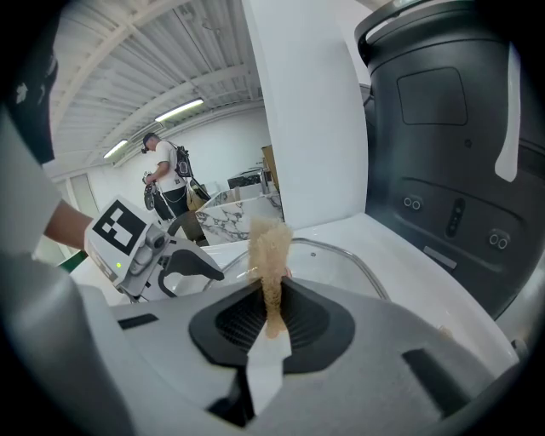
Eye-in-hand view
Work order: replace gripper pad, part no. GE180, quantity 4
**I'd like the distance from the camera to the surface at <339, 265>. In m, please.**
about 0.24 meters

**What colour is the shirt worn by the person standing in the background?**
White

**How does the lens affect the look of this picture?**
It is a wide fisheye view, with curved lines and dark corners.

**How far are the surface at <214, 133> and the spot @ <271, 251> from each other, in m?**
about 4.55 meters

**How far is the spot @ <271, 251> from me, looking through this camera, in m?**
about 0.09 meters

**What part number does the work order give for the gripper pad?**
GE180

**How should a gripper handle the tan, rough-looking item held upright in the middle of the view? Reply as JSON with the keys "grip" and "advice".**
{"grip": "gentle but steady", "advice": "Keep it upright and move slowly so it does not slip or get crushed."}

